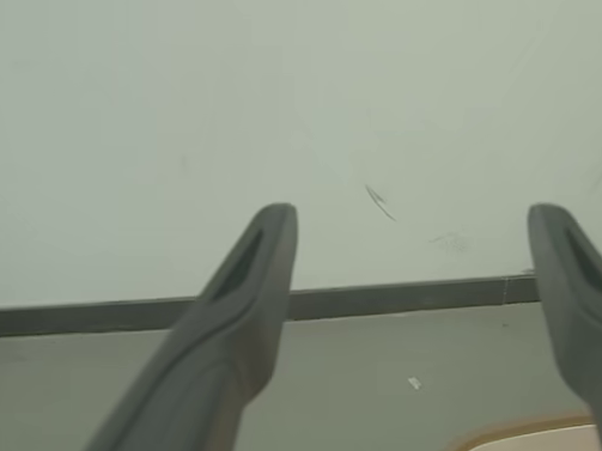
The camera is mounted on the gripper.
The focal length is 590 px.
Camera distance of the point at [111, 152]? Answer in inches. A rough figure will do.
Roughly 25 in from the viewpoint.
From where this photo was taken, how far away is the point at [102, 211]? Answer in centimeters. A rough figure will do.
Around 68 cm.
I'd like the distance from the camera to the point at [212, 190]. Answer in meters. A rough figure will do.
0.65 m or so.
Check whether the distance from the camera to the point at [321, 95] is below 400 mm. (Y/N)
N
